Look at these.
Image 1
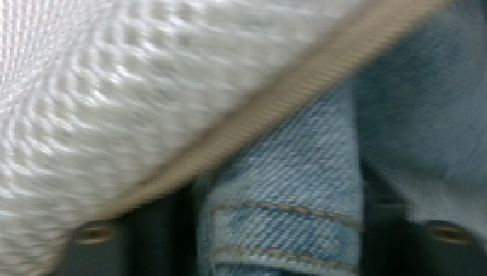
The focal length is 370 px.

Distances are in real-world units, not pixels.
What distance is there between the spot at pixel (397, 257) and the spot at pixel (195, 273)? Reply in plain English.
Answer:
approx 4.1 cm
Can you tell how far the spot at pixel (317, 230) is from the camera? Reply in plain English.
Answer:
About 6.9 cm from the camera.
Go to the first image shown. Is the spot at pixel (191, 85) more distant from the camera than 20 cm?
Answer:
no
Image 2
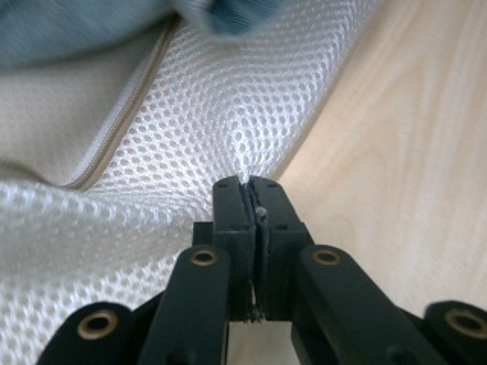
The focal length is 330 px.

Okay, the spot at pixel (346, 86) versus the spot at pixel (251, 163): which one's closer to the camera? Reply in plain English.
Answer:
The spot at pixel (251, 163) is closest.
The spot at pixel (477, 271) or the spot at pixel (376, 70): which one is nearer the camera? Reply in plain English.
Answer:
Should be the spot at pixel (477, 271).
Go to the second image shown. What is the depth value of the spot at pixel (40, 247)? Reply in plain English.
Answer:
Estimated at 8.7 cm.
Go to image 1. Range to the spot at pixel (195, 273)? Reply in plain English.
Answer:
I'd estimate 7.9 cm.
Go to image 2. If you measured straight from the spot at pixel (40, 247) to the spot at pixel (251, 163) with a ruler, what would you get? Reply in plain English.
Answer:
~6.6 cm
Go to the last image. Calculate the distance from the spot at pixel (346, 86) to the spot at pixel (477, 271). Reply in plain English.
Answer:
roughly 8.1 cm
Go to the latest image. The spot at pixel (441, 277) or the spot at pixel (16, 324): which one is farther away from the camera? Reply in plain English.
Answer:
the spot at pixel (441, 277)
